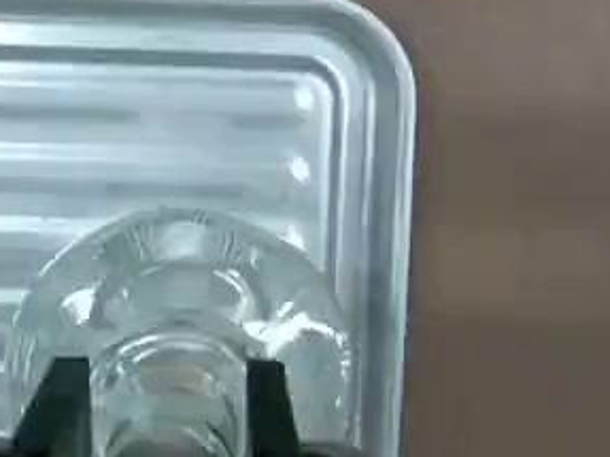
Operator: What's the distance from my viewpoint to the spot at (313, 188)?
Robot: 227 mm
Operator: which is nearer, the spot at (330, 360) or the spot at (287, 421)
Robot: the spot at (287, 421)
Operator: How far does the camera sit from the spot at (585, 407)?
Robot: 252 mm
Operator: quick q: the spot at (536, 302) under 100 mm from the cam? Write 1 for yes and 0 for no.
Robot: 0
